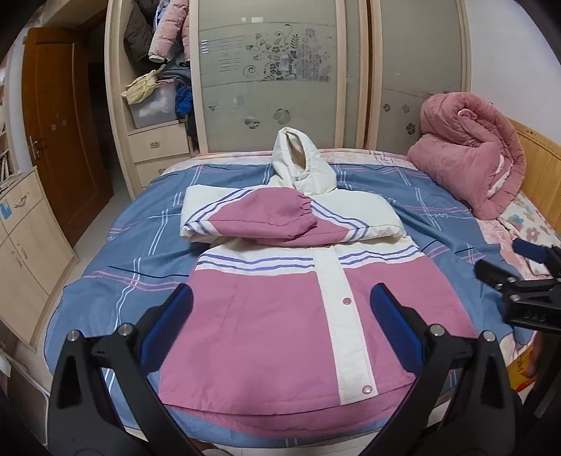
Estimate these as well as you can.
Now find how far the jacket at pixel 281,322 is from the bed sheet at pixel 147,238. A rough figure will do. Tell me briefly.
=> Looks like 43 cm.
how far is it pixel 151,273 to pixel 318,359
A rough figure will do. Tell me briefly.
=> 38 cm or so.
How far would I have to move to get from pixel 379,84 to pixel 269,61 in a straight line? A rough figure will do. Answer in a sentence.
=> I'd say 63 cm.
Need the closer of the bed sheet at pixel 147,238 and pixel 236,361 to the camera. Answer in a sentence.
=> That would be pixel 236,361.
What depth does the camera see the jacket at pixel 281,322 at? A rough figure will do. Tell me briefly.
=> Looks like 31 cm.
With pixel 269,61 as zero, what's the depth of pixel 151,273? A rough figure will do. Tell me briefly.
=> -48 cm, approximately.
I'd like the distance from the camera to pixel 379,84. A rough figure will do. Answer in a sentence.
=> I'd estimate 95 cm.
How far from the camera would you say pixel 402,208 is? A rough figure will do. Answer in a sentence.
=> That's 63 cm.
